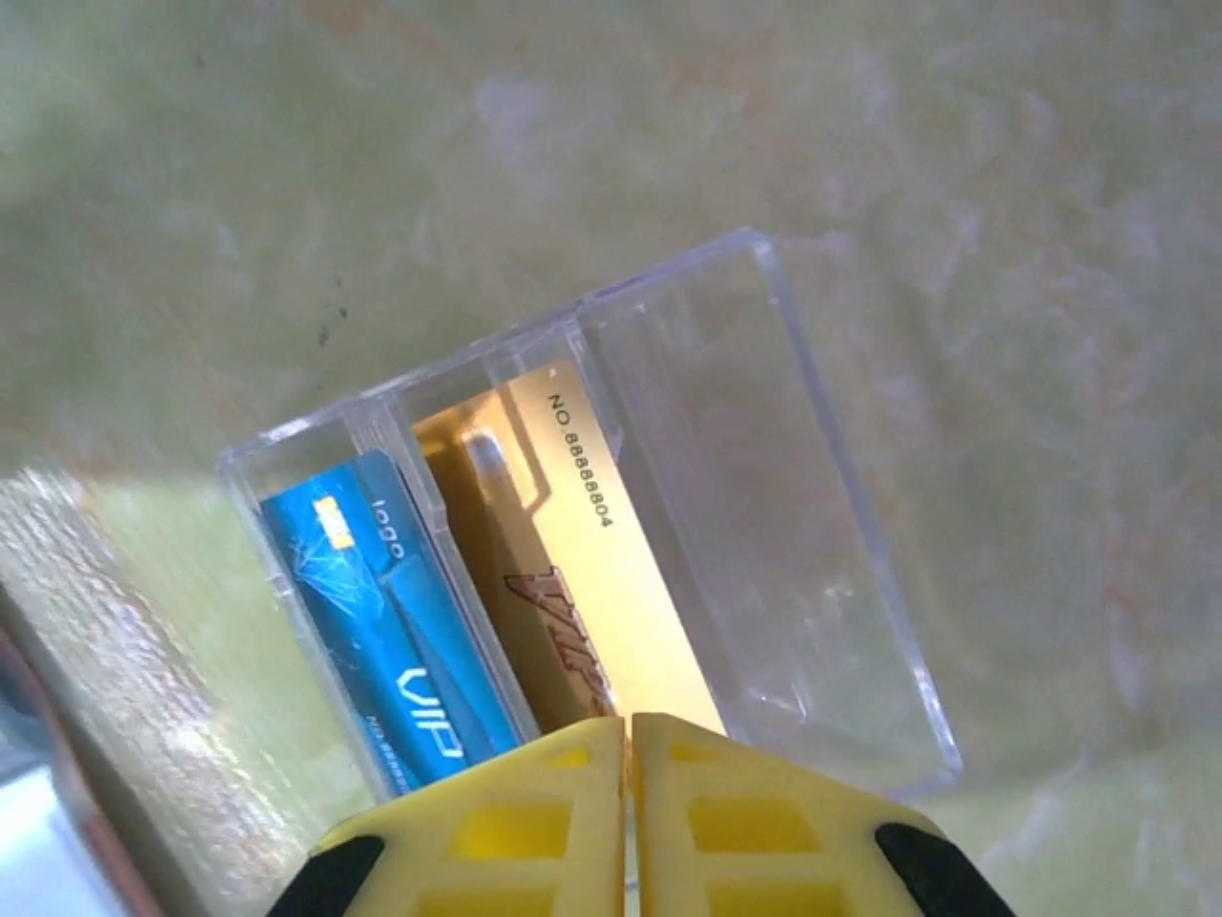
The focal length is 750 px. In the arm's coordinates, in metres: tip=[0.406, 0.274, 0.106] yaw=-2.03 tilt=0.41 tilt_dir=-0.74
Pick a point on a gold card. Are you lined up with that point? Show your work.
Gold card: at (545, 526)
Spot straight below the gripper: (599, 649)
Error right in the picture ≈ -0.009 m
Error up in the picture ≈ 0.022 m
Picture right, in the arm's axes = (cos(yaw), sin(yaw)) = (cos(-2.03), sin(-2.03)) = (-0.443, -0.896)
Picture up, in the arm's axes = (-sin(yaw), cos(yaw)) = (0.896, -0.443)
Move = error right × picture right + error up × picture up = -0.009 × (-0.443, -0.896) + 0.022 × (0.896, -0.443) = (0.024, -0.002) m
New position = tip + move = (0.406, 0.274) + (0.024, -0.002) = (0.430, 0.272) m
Length of the move = √(0.024² + (-0.002)²) = 0.024 m
Lined up (within 0.02 m)? 0.024 ≥ 0.02, so no
